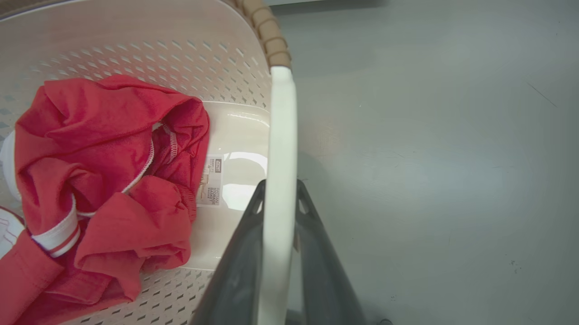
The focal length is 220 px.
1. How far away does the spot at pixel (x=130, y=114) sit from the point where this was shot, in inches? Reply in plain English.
The spot at pixel (x=130, y=114) has a depth from the camera of 7.0 inches.
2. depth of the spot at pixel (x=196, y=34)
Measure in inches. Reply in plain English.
Seen from the camera, the spot at pixel (x=196, y=34) lies at a depth of 6.4 inches.
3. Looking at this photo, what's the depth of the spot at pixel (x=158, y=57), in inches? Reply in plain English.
Looking through the camera, the spot at pixel (x=158, y=57) is about 7.4 inches away.
